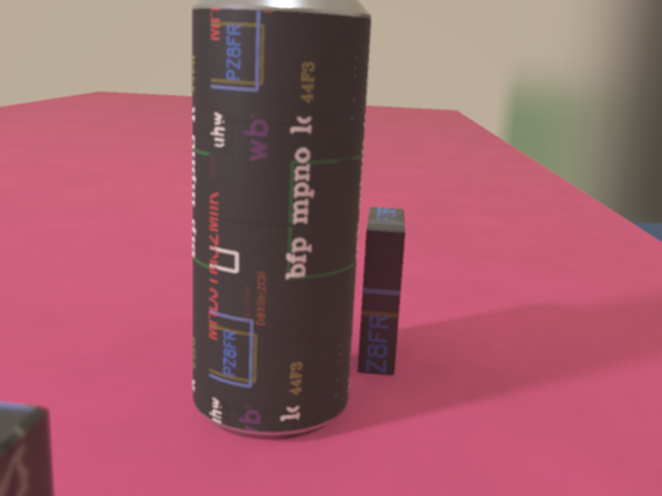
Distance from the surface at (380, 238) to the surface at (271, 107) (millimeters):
83 mm
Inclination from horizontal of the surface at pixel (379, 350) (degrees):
90 deg
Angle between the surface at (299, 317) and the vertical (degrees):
0 deg
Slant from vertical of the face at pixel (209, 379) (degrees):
0 deg
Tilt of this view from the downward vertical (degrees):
75 deg
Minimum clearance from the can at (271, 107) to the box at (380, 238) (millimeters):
16 mm
